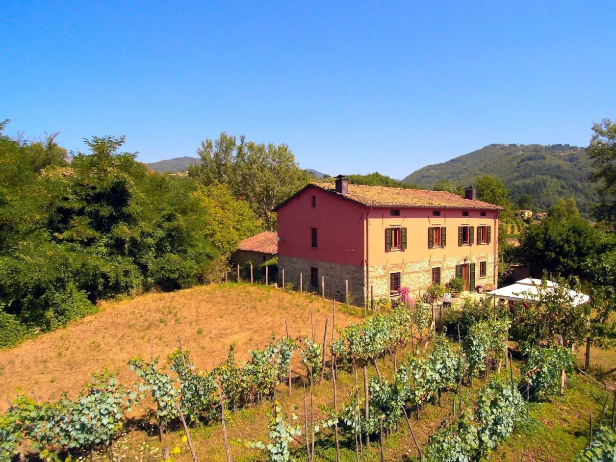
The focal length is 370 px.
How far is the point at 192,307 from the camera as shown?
17.7 metres

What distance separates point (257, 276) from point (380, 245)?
10010 millimetres

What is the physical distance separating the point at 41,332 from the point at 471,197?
80.2 ft

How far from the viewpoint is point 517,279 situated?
24163mm

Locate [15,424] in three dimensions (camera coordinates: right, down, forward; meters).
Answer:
(-4.77, 3.18, 6.29)

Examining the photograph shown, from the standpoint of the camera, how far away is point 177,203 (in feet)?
71.0

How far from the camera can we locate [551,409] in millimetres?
8169

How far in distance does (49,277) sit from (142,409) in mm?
8674

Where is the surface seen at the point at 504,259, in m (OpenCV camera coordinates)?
(14.07, 2.02, 26.24)

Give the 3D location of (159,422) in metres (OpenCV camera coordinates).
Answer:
(-2.99, 3.87, 7.68)

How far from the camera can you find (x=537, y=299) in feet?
45.3

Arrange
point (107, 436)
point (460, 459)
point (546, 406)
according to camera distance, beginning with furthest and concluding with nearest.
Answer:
1. point (546, 406)
2. point (107, 436)
3. point (460, 459)

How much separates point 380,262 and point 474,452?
1248cm

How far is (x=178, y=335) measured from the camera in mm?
14001

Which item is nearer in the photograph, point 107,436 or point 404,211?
point 107,436

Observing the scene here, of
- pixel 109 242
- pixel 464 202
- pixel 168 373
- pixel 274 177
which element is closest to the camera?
pixel 168 373

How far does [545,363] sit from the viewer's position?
8509mm

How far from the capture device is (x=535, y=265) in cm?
2231

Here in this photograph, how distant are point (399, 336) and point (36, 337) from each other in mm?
13371

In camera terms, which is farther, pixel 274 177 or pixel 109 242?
pixel 274 177

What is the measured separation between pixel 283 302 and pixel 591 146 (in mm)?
26553

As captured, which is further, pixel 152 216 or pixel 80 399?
pixel 152 216

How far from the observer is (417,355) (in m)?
10.2
